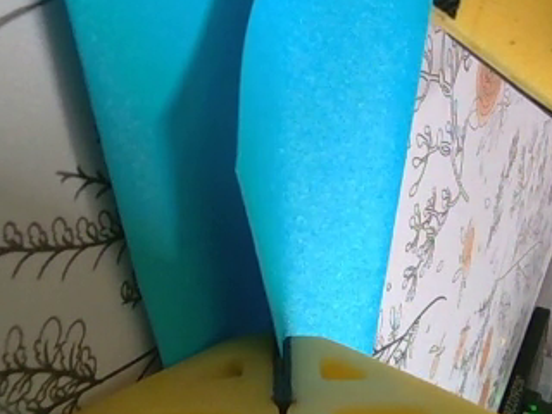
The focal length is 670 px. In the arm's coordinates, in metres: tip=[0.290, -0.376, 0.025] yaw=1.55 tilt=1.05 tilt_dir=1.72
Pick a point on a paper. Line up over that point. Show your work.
Paper: pixel (347, 52)
Where the gripper would land: (226, 350)
Error right in the picture ~ 0.011 m
Error up in the picture ~ 0.043 m
Picture right, in the arm's axes = (cos(yaw), sin(yaw)) = (cos(1.55), sin(1.55)) = (0.021, 1.000)
Picture up, in the arm's axes = (-sin(yaw), cos(yaw)) = (-1.000, 0.021)
Move = error right * picture right + error up * picture up = 0.011 * (0.021, 1.000) + 0.043 * (-1.000, 0.021) = (-0.043, 0.012) m
New position = tip + move = (0.290, -0.376) + (-0.043, 0.012) = (0.247, -0.364) m
Length of the move = sqrt((-0.043)**2 + 0.012**2) = 0.045 m
Already lined up (within 0.02 m)? 0.045 >= 0.02, so no
